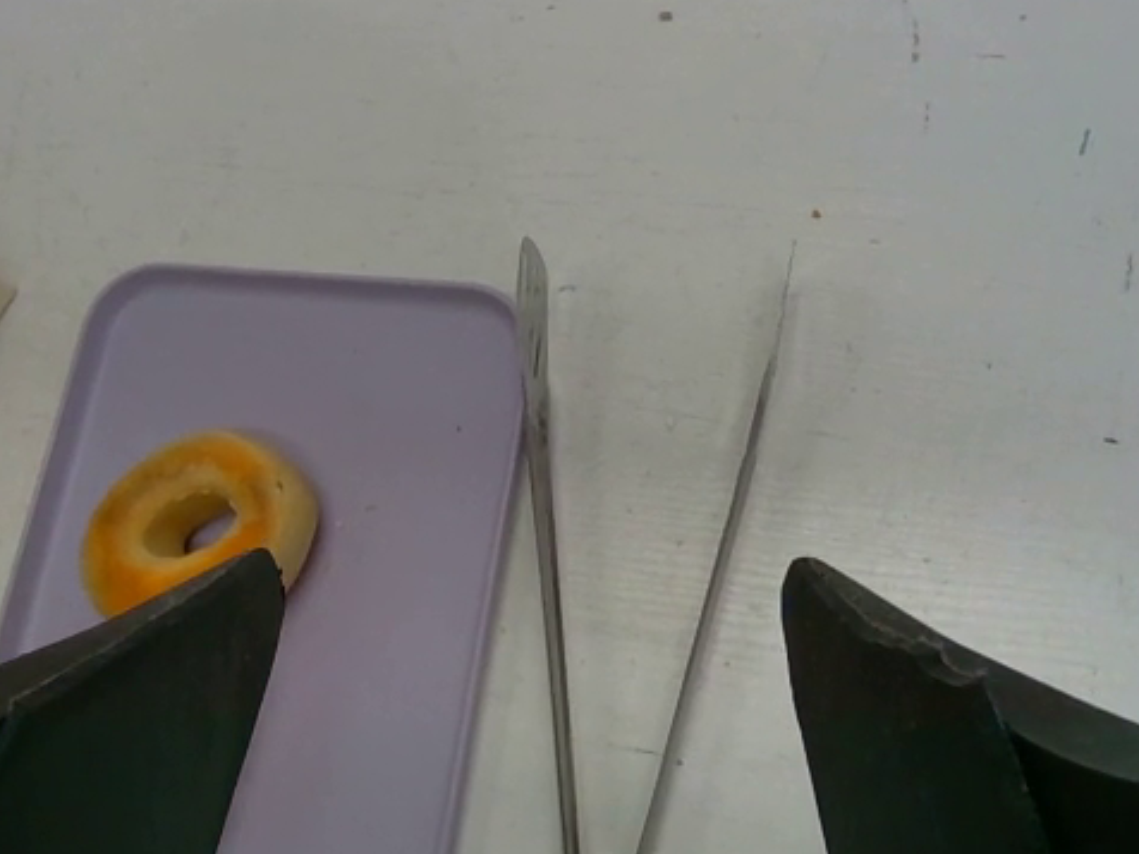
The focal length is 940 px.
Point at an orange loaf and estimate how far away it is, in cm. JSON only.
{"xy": [214, 474], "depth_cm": 37.5}
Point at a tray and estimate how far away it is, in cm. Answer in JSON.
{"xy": [384, 383], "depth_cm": 41.0}
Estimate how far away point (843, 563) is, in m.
0.36
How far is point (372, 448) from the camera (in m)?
0.40
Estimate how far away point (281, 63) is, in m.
0.47
